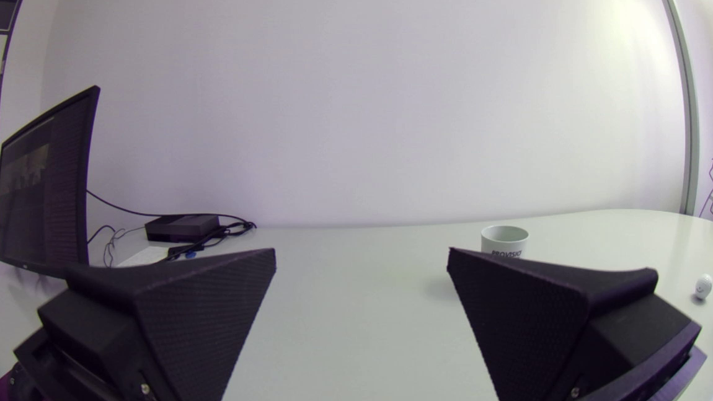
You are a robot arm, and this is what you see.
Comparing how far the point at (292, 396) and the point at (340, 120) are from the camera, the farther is the point at (340, 120).
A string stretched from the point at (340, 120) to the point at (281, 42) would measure 0.302 metres.
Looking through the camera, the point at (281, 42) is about 0.713 metres away.
